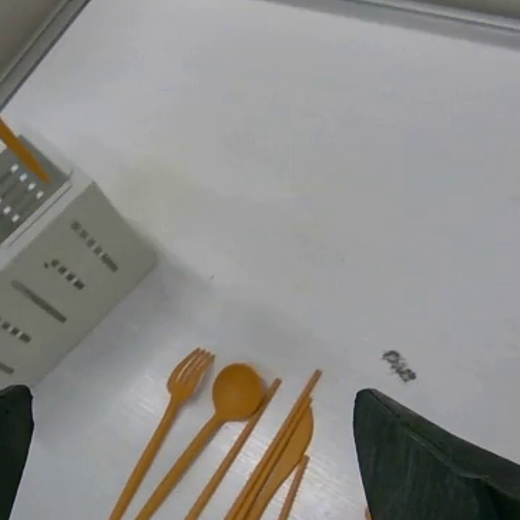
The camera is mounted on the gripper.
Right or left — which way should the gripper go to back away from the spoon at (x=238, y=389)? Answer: Left.
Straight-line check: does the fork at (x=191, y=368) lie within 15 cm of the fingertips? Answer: No.
